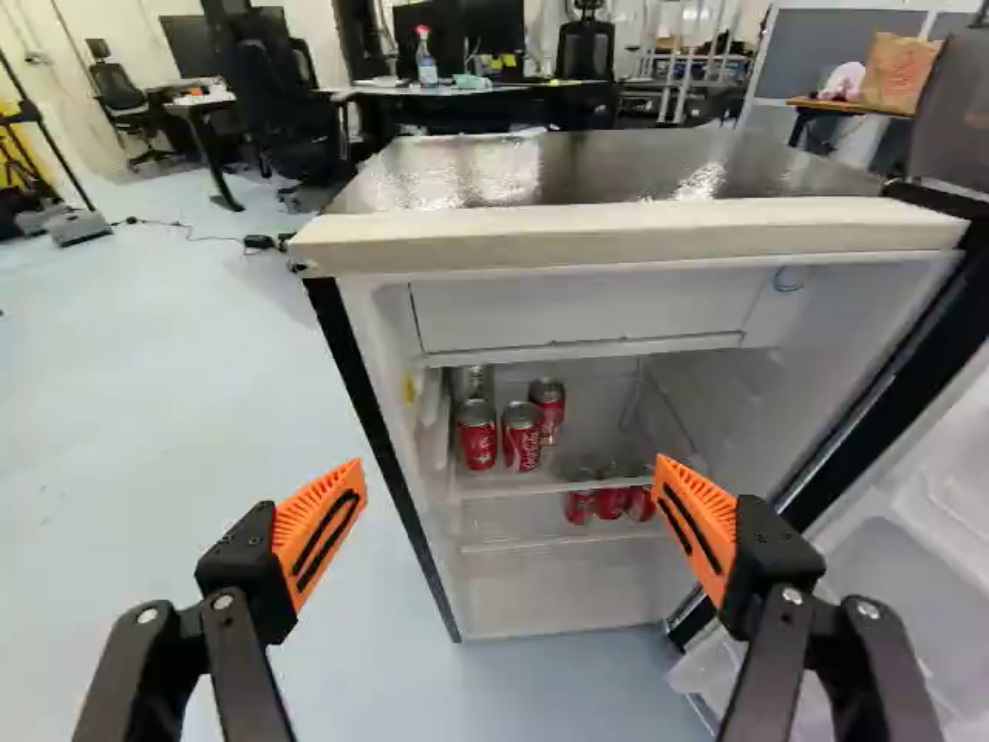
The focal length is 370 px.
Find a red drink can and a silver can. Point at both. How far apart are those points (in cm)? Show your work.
Red drink can: pixel (475, 413), depth ≈ 52.2 cm
Silver can: pixel (472, 382), depth ≈ 54.4 cm
Difference across the image ≈ 4.4 cm
Depth difference = 54.4 - 52.2 = 2.2 cm
Total distance = √(difference across the image² + depth difference²) = √(4.4² + 2.2²) = 4.9 cm
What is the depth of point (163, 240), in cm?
262.9
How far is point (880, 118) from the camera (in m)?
2.129
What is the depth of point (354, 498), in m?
0.173
